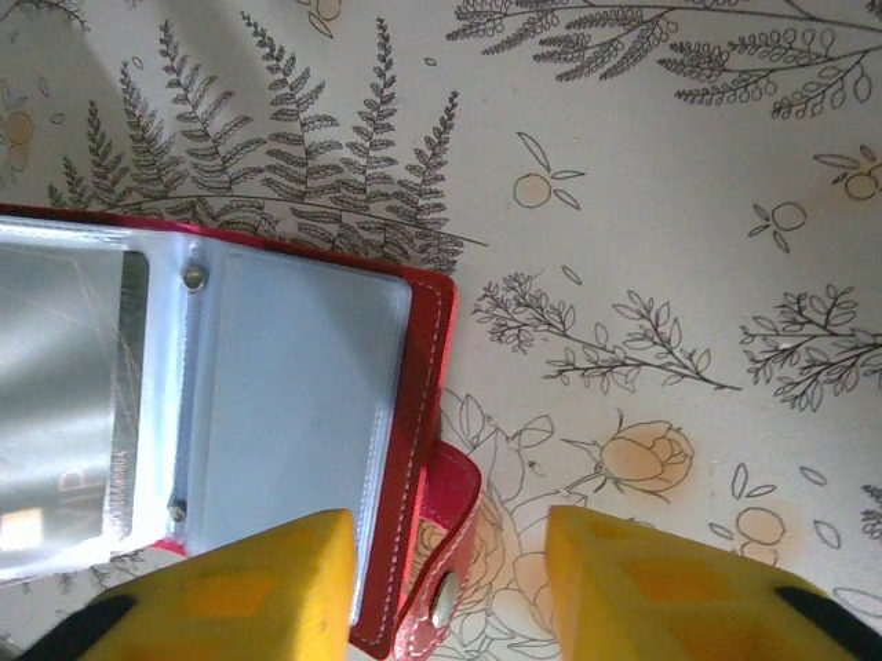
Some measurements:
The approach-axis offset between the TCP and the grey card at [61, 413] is 42 mm.
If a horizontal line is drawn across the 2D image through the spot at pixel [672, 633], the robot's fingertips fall above it.
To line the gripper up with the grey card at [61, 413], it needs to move 96 mm left.
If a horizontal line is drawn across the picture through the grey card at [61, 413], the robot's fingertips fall below it.
